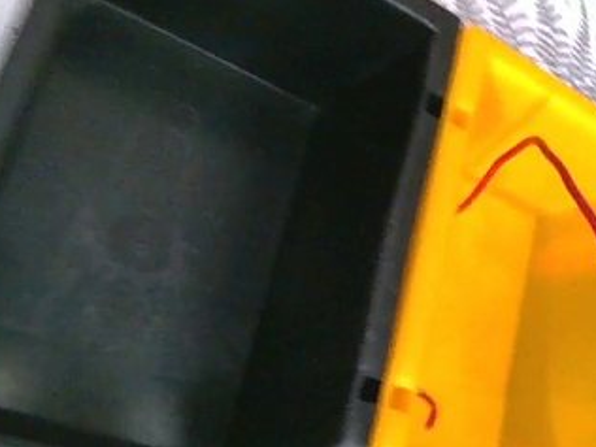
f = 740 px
I'd like the distance from the camera to the spot at pixel (398, 223). Measure in cm. No need to be exact. Format: JSON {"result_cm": 21}
What is the distance between the camera and the black bin at (174, 219) (cm)? No need to be exact. Format: JSON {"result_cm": 26}
Report the depth value at the spot at pixel (12, 117). Measure in cm. No need to be exact. Format: JSON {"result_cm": 17}
How far away from the viewer does the spot at pixel (525, 100) sit (cm)? No need to be exact. Format: JSON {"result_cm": 25}
Depth reading at the spot at pixel (593, 193) (cm)? No need to be exact. Format: JSON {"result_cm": 30}
Depth estimate for the spot at pixel (517, 436), please. Measure in cm. No need to be exact. Format: JSON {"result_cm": 30}
